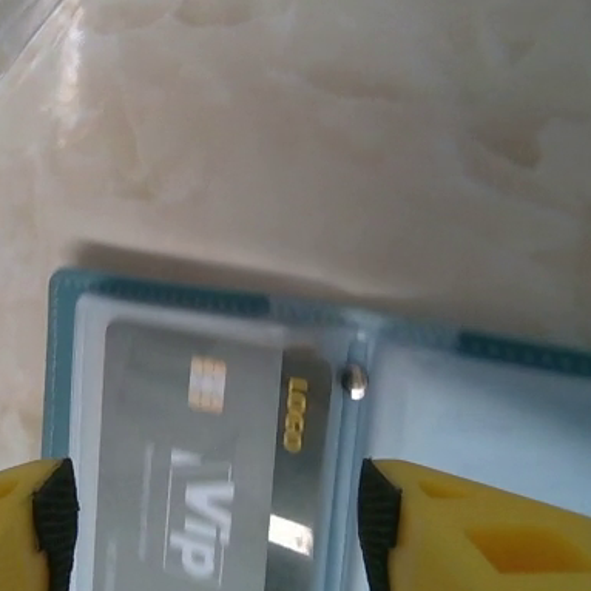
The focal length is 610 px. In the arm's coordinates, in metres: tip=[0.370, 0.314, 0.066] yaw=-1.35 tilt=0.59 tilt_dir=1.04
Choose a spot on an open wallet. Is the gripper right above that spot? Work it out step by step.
Open wallet: pixel (523, 423)
Spot straight below the gripper: (297, 417)
Offset right in the picture ≈ 0.043 m
Offset up in the picture ≈ 0.004 m
Picture right, in the arm's axes = (cos(yaw), sin(yaw)) = (cos(-1.35), sin(-1.35)) = (0.219, -0.976)
Picture up, in the arm's axes = (-sin(yaw), cos(yaw)) = (0.976, 0.219)
Move = offset right × picture right + offset up × picture up = 0.043 × (0.219, -0.976) + 0.004 × (0.976, 0.219) = (0.013, -0.041) m
Goal = tip + move = (0.370, 0.314) + (0.013, -0.041) = (0.383, 0.273) m
Distance to move = √(0.013² + (-0.041)²) = 0.043 m
Lined up (within 0.02 m)? 0.043 ≥ 0.02, so no
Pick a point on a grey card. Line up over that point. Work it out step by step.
Grey card: pixel (184, 408)
Spot straight below the gripper: (297, 417)
Offset right in the picture ≈ -0.027 m
Offset up in the picture ≈ -0.001 m
Picture right, in the arm's axes = (cos(yaw), sin(yaw)) = (cos(-1.35), sin(-1.35)) = (0.219, -0.976)
Picture up, in the arm's axes = (-sin(yaw), cos(yaw)) = (0.976, 0.219)
Move = offset right × picture right + offset up × picture up = -0.027 × (0.219, -0.976) + (-0.001) × (0.976, 0.219) = (-0.007, 0.026) m
Goal = tip + move = (0.370, 0.314) + (-0.007, 0.026) = (0.363, 0.340) m
Distance to move = √((-0.007)² + 0.026²) = 0.027 m
Lined up before moving (within 0.02 m)? 0.027 ≥ 0.02, so no
